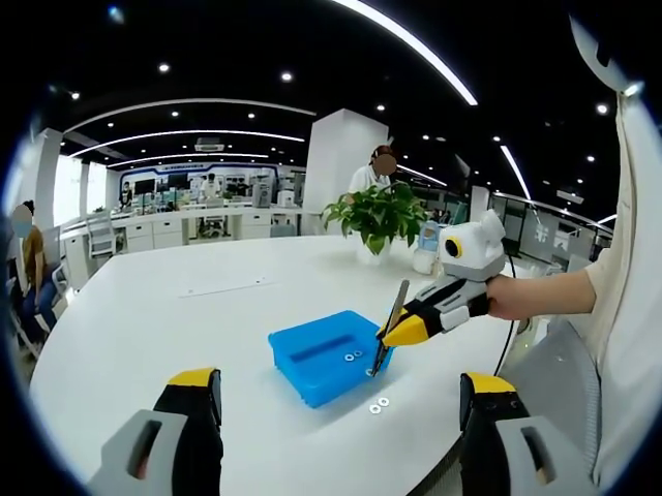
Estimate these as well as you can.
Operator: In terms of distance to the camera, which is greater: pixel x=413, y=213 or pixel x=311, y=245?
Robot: pixel x=311, y=245
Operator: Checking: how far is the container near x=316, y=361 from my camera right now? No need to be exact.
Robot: 32 cm
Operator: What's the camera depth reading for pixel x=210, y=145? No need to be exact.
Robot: 401 cm
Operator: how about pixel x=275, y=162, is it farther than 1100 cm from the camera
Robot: nope
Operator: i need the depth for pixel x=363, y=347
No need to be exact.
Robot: 37 cm
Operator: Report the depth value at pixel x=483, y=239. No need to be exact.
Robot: 21 cm
